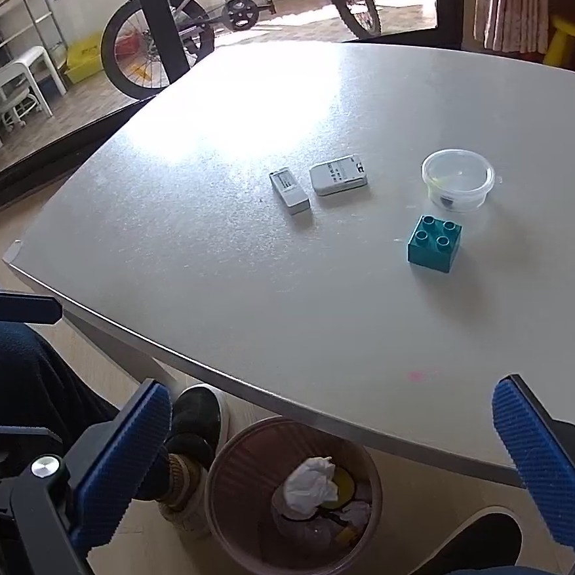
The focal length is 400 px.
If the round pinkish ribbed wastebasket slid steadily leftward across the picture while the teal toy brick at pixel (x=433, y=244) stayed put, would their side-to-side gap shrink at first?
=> no
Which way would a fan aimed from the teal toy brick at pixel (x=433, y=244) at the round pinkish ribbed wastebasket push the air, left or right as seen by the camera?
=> left
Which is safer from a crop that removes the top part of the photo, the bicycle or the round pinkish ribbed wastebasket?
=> the round pinkish ribbed wastebasket
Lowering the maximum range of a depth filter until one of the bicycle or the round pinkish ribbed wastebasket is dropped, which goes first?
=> the bicycle
